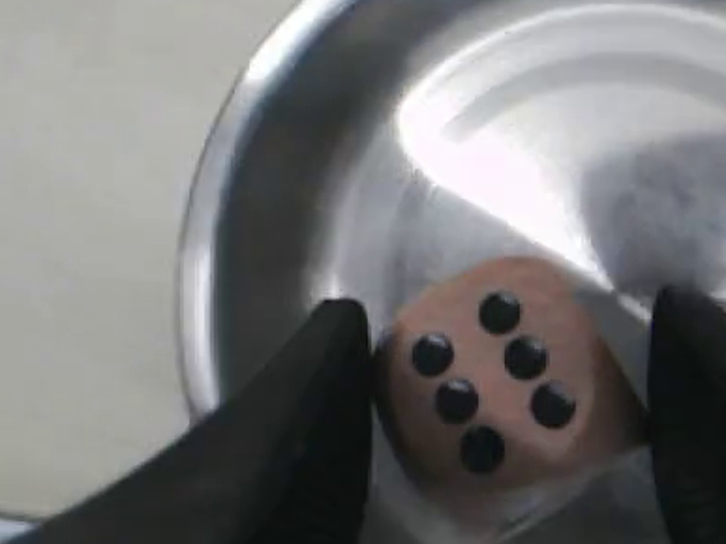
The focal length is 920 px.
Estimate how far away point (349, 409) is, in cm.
10.2
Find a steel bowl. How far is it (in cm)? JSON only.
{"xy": [644, 75], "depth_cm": 21.8}
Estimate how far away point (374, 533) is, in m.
0.213
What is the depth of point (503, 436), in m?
0.112
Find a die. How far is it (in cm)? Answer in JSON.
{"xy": [501, 391], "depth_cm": 11.3}
